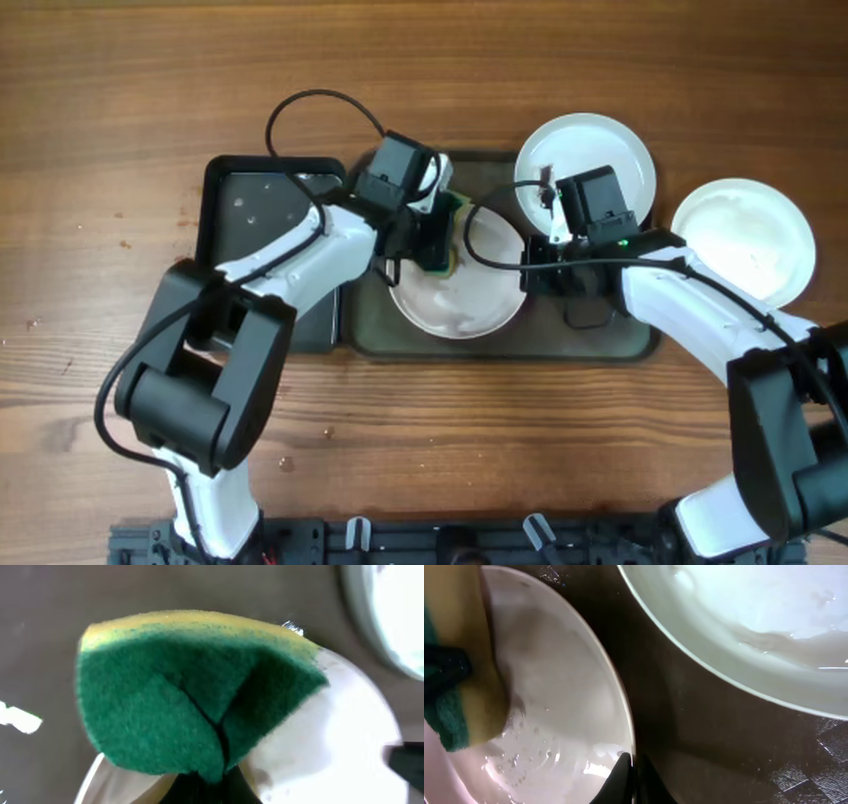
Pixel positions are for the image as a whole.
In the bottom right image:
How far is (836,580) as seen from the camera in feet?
0.24

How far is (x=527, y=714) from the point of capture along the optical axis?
0.425 feet

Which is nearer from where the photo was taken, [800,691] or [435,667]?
[800,691]

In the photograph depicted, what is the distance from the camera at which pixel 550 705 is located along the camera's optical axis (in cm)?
12.2

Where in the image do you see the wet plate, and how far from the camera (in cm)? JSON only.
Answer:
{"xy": [556, 698], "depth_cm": 12.0}

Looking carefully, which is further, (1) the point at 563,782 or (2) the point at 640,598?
(1) the point at 563,782

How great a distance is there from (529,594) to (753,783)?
0.471 feet

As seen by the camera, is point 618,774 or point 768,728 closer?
point 618,774

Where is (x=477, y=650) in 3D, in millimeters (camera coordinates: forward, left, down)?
(125, 92, -20)

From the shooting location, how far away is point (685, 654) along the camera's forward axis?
0.328 ft

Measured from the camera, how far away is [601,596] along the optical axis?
11.1 cm

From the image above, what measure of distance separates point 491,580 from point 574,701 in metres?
0.08

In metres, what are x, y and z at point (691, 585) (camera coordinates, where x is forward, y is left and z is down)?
(0.089, -0.024, -0.041)

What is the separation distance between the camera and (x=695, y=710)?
101mm

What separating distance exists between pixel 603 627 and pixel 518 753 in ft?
0.32

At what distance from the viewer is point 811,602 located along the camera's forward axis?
7.8cm

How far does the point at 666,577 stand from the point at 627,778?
0.260 ft

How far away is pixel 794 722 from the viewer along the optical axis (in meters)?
0.09
